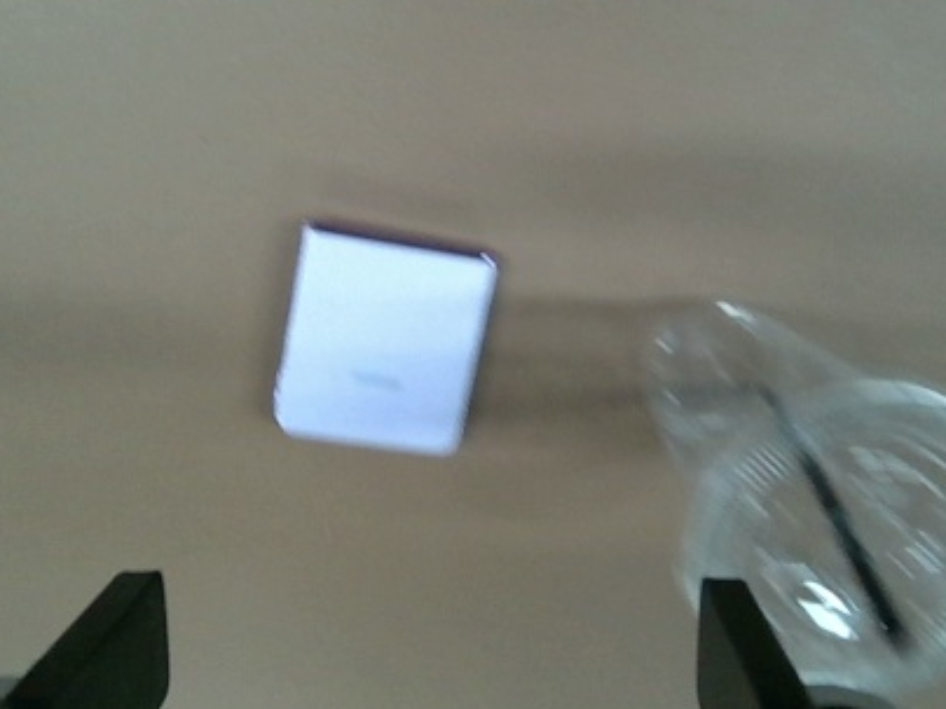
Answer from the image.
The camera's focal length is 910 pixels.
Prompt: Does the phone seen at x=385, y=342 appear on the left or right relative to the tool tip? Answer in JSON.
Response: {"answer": "left"}

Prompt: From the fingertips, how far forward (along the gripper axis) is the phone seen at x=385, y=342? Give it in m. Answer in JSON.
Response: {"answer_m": 0.207}

